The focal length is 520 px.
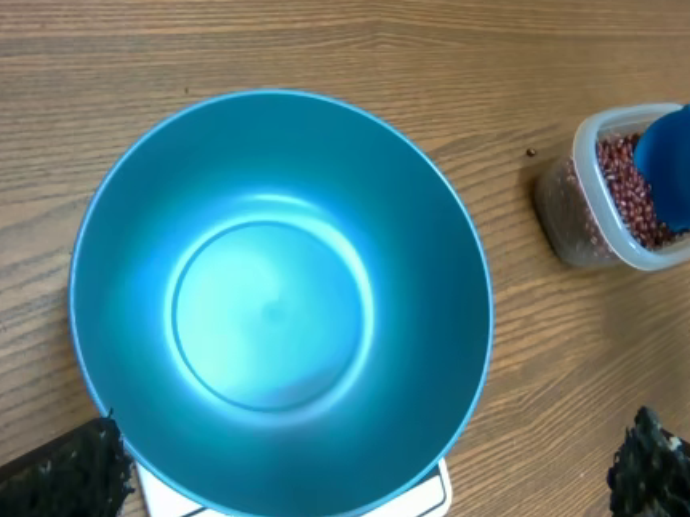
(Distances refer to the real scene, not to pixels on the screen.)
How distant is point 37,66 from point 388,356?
0.24 m

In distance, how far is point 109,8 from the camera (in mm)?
310

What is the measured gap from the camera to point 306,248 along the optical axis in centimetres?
27.2

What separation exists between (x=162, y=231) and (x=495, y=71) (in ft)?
1.05

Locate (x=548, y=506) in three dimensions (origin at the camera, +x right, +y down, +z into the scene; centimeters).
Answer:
(13.7, 16.7, 33.6)

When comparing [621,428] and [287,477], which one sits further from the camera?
[621,428]

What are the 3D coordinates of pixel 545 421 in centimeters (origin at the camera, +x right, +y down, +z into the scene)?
(14.1, 11.5, 35.3)

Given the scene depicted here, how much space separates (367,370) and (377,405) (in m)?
0.02

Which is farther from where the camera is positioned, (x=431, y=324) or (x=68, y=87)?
(x=68, y=87)

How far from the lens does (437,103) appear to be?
39.3 cm

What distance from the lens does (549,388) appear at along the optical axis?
1.191 feet

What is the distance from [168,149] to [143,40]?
0.15 meters

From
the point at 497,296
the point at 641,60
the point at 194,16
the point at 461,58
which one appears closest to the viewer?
the point at 194,16

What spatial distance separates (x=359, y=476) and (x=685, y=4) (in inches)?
27.37

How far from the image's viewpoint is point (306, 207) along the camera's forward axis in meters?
0.27

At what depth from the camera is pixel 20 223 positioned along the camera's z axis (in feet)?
0.86

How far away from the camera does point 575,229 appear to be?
1.203 ft

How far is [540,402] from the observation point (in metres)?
0.36

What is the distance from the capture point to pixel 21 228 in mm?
262

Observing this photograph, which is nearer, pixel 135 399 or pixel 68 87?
pixel 135 399

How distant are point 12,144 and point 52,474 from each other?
245mm

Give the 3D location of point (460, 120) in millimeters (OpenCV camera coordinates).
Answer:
(89, -106, 397)

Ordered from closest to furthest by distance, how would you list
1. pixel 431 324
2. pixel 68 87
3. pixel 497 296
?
pixel 431 324 → pixel 68 87 → pixel 497 296
